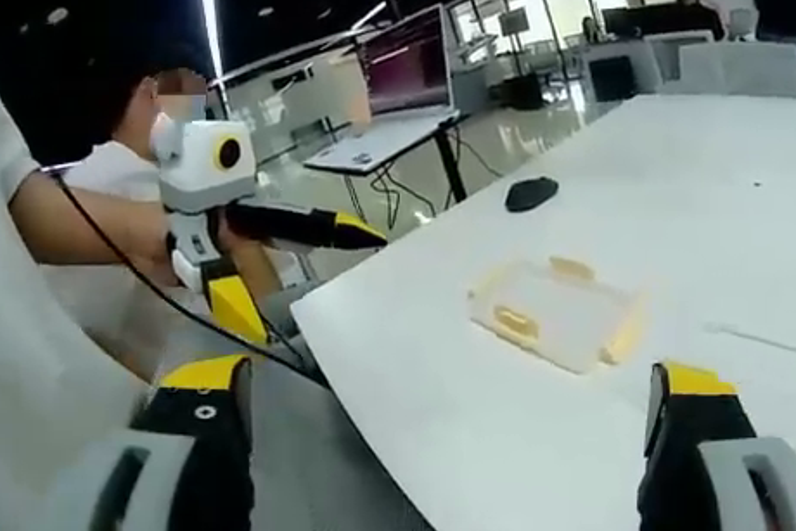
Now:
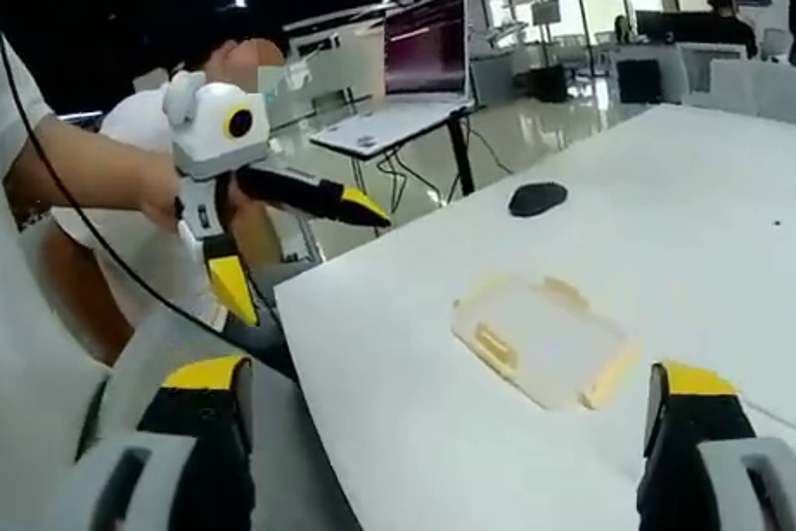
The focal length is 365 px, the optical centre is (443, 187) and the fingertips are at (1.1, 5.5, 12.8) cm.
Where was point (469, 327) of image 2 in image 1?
[487, 311]
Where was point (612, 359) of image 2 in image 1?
[624, 318]
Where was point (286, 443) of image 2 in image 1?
[328, 453]
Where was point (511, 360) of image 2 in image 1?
[531, 331]
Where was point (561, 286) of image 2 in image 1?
[566, 263]
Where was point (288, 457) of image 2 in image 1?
[331, 466]
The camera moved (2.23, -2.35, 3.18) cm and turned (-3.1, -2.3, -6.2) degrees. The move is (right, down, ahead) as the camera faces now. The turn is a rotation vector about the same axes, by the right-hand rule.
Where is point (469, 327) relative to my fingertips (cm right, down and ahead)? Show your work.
Same point in image 1: (487, 311)
Lens distortion: small
Without the rotation = (487, 311) rotated by (3.1, 2.3, 6.2) degrees = (489, 295)
Shift in y = 295 - 327 = -32 px
Pixels from centre = 295 - 187 = 108 px
Depth = (focal length * move down - pixels from centre * move ahead) / shift = (365 * (-2.35) - 108 * 3.18) / (-32) = (-857.75 - 343.44) / (-32) = -1201.19 / (-32) = 37.5 cm
Right of the camera: about 2.8 cm
Down from the camera: about 15.3 cm
From the fingertips = (right, down, depth) - fingertips = (2.8, 15.3, 37.5) - (1.1, 5.5, 12.8) = (1.7, 9.8, 24.7) cm
Between the fingers? no
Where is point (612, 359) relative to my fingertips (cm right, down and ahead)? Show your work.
Same point in image 1: (624, 318)
Lens distortion: too large to triangulate
Depth: about 27.8 cm
Right of the camera: about 15.2 cm
Down from the camera: about 15.6 cm
From the fingertips = (right, down, depth) - fingertips = (15.2, 15.6, 27.8) - (1.1, 5.5, 12.8) = (14.1, 10.1, 15.0) cm
Between the fingers? no
